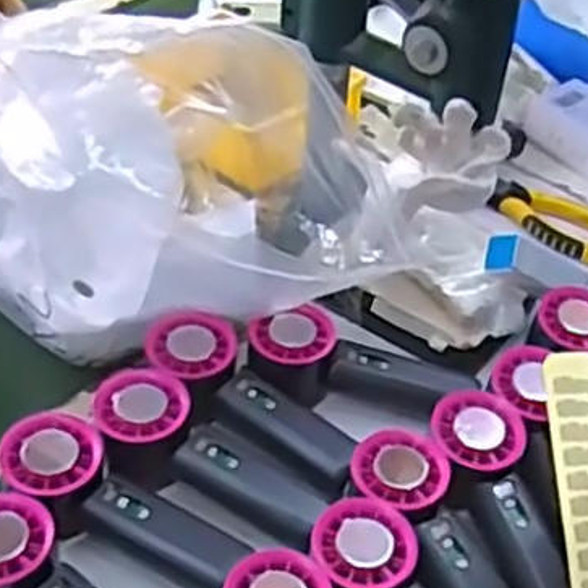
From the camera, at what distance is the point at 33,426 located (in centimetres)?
59.5

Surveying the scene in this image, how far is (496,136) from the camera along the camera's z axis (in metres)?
0.665

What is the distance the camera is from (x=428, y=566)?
1.813ft

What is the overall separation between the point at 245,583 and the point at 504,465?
175 millimetres

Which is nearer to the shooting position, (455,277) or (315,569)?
(315,569)

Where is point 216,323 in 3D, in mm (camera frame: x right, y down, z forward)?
(-50, 19, 662)

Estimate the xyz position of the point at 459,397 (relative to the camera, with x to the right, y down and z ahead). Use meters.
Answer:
(0.103, 0.065, 0.622)

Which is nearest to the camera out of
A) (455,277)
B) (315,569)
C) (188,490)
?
(315,569)

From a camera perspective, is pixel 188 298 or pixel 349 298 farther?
pixel 349 298

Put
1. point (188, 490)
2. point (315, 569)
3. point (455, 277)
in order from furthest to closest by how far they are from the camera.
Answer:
point (455, 277)
point (188, 490)
point (315, 569)

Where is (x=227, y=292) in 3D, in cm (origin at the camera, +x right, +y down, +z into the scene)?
(-4.3, -0.1, 66.1)

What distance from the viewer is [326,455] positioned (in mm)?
630

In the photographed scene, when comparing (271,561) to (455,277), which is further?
(455,277)

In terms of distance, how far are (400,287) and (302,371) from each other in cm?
10.8

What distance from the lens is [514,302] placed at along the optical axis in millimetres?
710

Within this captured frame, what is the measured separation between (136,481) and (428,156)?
27.4 cm

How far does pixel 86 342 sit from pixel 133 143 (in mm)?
143

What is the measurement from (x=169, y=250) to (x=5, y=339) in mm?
224

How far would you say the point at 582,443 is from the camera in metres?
0.606

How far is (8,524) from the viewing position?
54.4 cm

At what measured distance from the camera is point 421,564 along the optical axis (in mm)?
551

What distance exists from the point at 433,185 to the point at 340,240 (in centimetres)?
8.0

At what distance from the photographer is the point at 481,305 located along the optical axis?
2.251 feet
